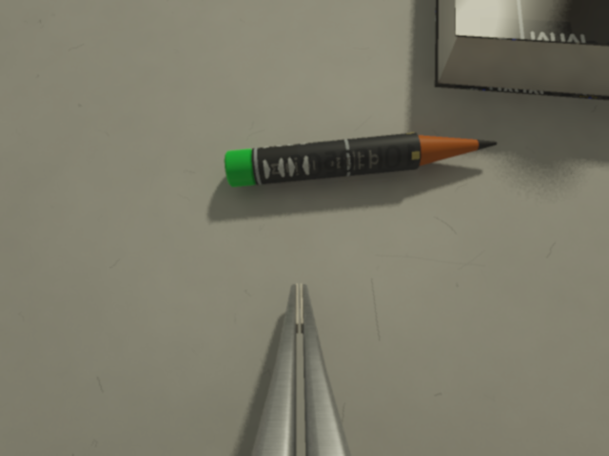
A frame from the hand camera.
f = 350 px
How far is the marker located at column 342, row 158 from the spot at column 485, row 218 in centimetres? No need to be exact.

About 7 centimetres.

I'd like to know the distance between the spot at column 425, row 237 and the spot at column 356, row 257. (in centimetres) No need to be exact.

Straight line: 3 centimetres.

what is distance between the spot at column 145, row 6 and the spot at column 243, row 132
(in centimetres) No need to be exact.

12 centimetres or so.

i need the depth for the marker located at column 342, row 158
(in centimetres) No need to be exact.

About 15 centimetres.

